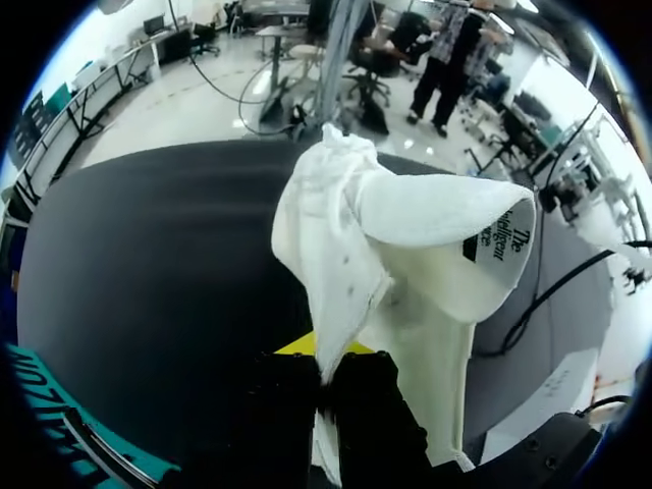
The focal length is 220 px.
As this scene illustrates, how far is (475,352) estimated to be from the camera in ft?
0.608

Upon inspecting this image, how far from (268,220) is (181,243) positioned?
0.305ft

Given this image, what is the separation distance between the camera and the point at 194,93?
1475mm

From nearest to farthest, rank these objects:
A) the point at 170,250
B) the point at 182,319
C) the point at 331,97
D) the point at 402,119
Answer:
1. the point at 182,319
2. the point at 170,250
3. the point at 331,97
4. the point at 402,119

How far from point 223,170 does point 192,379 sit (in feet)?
0.727

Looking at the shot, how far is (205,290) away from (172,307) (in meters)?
0.038

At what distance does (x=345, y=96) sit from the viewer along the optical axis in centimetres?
165.4

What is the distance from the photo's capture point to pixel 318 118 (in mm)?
902

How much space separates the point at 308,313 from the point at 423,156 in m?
1.766

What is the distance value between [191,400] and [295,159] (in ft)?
0.916

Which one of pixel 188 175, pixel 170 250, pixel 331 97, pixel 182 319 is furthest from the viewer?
pixel 331 97

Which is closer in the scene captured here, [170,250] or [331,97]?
[170,250]

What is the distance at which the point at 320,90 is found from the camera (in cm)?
75.8

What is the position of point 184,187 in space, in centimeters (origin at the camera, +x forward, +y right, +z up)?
(20.3, -16.4, 7.2)

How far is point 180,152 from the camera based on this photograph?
0.730ft

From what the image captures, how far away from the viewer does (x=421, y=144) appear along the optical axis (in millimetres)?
1592

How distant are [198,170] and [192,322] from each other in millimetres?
175

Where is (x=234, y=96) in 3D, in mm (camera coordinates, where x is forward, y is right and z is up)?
(1502, -863, 1441)

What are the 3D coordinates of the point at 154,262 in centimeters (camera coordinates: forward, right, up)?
(16.5, -17.3, -1.2)

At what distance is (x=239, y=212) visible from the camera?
0.202 meters

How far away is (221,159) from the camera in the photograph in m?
0.226

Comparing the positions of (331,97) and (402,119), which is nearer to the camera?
(331,97)

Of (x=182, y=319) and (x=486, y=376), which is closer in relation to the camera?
(x=182, y=319)
